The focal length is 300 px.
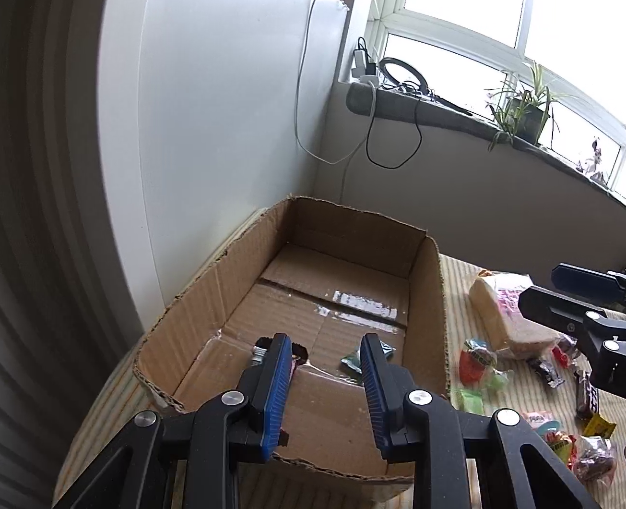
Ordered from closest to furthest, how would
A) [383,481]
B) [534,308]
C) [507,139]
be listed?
[383,481]
[534,308]
[507,139]

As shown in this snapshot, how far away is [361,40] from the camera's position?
2.412ft

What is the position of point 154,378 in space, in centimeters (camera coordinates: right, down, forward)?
(-9.7, 7.3, 14.9)

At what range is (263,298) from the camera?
0.27 meters

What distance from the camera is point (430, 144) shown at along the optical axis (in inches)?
25.92

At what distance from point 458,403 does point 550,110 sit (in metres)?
0.81

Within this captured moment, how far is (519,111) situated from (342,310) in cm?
68.6

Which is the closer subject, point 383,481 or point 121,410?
point 383,481

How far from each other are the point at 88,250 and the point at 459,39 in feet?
5.14

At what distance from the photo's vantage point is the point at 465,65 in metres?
1.08

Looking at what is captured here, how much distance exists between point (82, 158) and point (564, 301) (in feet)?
0.92

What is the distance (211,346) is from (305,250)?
0.17 meters

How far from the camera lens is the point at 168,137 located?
7.78 inches

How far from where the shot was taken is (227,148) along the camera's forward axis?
0.977ft

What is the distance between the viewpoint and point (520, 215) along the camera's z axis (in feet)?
2.18

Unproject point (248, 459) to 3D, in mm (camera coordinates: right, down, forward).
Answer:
(-18, 55, 65)

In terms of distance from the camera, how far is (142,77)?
144 mm

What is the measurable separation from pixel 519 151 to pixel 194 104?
74.4 cm

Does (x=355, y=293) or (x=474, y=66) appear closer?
(x=355, y=293)

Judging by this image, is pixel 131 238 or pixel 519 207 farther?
pixel 519 207

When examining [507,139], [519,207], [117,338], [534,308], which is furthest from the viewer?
[519,207]

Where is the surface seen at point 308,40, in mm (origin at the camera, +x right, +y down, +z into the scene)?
(-12, -356, 398)

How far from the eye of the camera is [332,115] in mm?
685
